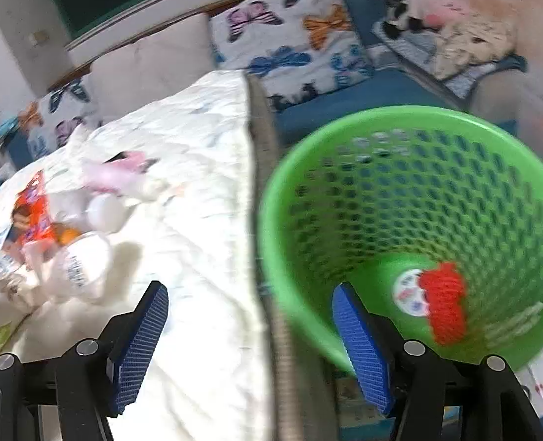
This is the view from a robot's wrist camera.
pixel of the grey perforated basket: grey perforated basket not visible
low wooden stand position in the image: no low wooden stand visible
green basket pixel: (276, 205)
